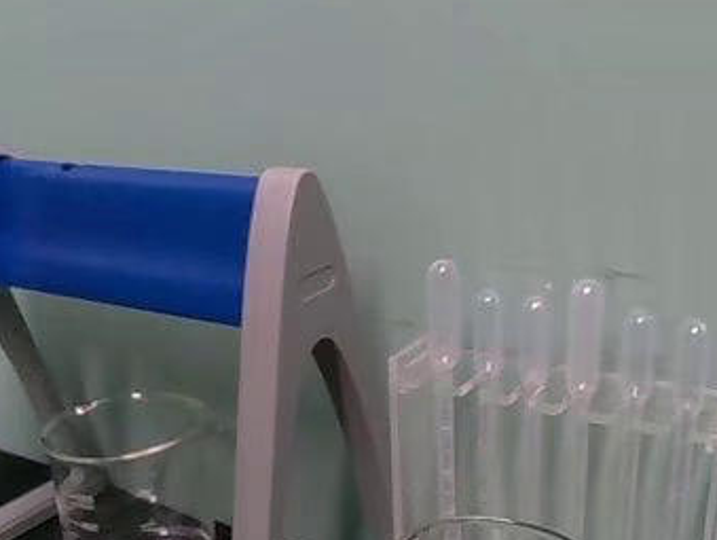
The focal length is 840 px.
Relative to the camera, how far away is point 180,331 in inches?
23.06

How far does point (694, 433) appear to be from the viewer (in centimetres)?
32.7

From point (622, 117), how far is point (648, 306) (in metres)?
0.089

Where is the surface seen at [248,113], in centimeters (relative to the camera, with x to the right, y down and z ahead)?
(-6.2, -8.9, 50.0)

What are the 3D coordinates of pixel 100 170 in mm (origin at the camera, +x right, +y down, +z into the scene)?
(-131, -50, 449)

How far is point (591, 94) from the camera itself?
1.254 feet

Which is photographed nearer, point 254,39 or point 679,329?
point 679,329

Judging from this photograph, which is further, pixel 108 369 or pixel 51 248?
pixel 108 369

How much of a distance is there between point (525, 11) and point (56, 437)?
358mm

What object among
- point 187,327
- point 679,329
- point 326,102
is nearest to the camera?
point 679,329

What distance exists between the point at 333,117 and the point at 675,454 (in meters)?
0.254

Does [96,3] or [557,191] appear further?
[96,3]

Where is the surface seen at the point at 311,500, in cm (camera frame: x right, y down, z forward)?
(-3.1, 15.5, 55.3)

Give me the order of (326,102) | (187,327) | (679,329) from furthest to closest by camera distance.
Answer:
1. (187,327)
2. (326,102)
3. (679,329)

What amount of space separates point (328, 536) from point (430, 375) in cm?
21.2

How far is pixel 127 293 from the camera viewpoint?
434 millimetres

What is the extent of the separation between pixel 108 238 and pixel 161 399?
13.9 centimetres

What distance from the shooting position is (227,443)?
595 millimetres

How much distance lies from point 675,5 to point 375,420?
254mm

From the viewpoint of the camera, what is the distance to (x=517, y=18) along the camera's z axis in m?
0.394

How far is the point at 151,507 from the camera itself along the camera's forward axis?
478 millimetres

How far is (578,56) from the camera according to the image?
381 mm

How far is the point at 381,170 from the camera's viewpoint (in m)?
0.458
